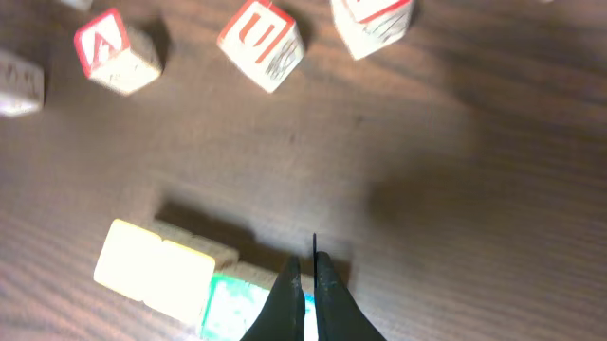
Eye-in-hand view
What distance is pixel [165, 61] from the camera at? 19.2 cm
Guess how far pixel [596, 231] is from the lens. 13.8 cm
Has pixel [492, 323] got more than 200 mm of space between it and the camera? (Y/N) N
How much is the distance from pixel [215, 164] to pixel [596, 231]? 18.8 cm
